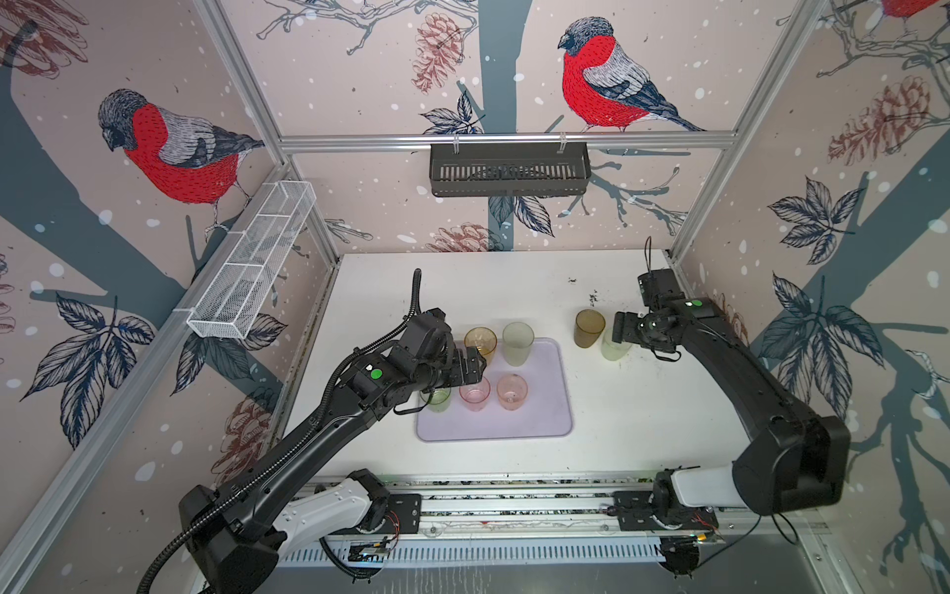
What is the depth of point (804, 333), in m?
0.75
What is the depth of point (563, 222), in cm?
119.0
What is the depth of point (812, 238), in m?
0.72
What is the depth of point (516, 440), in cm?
83.8
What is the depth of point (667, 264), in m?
1.20
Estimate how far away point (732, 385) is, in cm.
55.2
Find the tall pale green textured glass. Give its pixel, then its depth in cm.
(516, 345), 93.5 cm
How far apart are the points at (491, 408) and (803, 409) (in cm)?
60.4
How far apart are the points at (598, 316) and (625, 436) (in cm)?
29.4
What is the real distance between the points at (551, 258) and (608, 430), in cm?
57.9
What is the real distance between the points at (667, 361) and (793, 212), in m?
0.45
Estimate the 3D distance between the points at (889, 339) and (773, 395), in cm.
33.2
